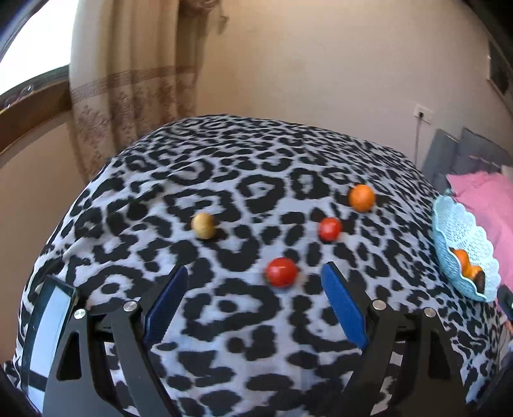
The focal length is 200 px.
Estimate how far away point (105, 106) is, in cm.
40.8
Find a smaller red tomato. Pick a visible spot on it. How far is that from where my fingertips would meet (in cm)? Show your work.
Where the fingertips would meet: pixel (253, 263), depth ≈ 13.1 cm
Smaller red tomato: pixel (282, 269), depth ≈ 16.6 cm
Ahead = object depth - fingertip depth = 16.6 - 13.1 = 3.5 cm
Right of the fingertips ≈ 2.5 cm
Down from the fingertips ≈ 1.6 cm
Total distance = sqrt(ahead^2 + right^2 + down^2) = sqrt(3.5^2 + 2.5^2 + 1.6^2) = 4.6 cm
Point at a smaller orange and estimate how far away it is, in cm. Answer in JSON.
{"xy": [362, 197], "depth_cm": 24.9}
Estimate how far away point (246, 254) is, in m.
0.198
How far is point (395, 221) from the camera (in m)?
0.256
